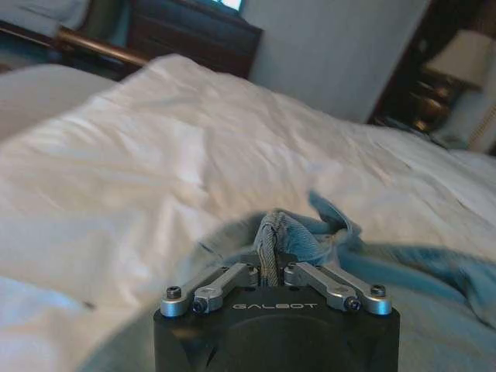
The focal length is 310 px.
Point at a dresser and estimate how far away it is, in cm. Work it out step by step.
Position in the image: (191, 29)
Opposite edges: (131, 18), (256, 47)
Size in pixels = √((256 − 131)² + (47 − 18)²) = 128 px
Actual size ≈ 109.8 cm
Depth = focal length × actual size ÷ size in pixels = 310 × 109.8 ÷ 128 = 265.9 cm
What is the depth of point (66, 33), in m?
1.377
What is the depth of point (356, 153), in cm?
107.7
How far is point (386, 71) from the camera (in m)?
3.398
